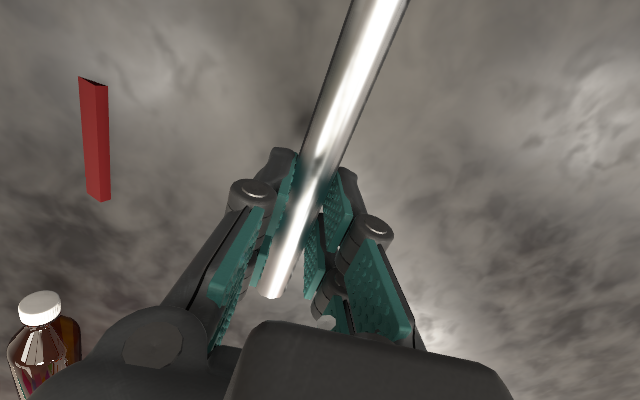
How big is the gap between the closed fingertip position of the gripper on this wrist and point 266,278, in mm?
47

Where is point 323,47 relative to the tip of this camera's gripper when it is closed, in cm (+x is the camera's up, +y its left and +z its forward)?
(10.2, -1.2, 3.1)

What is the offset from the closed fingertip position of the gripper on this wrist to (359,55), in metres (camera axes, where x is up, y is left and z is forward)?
(0.061, -0.024, -0.037)

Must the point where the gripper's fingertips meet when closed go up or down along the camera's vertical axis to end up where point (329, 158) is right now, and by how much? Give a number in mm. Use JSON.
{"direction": "up", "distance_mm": 26}

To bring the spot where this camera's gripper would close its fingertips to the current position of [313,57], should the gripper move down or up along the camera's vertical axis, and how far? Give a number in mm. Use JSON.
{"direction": "up", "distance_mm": 97}

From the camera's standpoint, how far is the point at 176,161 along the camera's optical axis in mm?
202

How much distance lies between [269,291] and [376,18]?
143mm

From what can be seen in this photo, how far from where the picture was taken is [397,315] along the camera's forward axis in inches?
2.67

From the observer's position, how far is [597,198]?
0.735 feet

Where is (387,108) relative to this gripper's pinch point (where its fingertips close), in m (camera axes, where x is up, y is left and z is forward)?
(0.071, -0.056, 0.050)

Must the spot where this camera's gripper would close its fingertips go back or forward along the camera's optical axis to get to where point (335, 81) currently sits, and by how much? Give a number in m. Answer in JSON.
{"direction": "back", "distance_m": 0.030}

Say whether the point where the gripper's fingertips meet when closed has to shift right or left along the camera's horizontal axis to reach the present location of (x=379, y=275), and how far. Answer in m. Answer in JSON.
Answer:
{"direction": "right", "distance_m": 0.027}

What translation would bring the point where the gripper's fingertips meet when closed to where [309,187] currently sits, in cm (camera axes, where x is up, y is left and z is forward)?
(1.4, -0.5, -1.0)

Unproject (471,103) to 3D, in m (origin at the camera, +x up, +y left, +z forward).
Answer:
(0.066, -0.103, 0.184)

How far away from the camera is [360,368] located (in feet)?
0.088

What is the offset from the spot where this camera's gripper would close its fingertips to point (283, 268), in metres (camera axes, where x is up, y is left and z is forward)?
(-0.030, 0.010, 0.016)

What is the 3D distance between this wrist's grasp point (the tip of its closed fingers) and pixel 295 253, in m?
0.025

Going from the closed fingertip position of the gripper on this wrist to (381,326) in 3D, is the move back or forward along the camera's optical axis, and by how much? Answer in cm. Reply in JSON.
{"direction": "back", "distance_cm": 6.4}
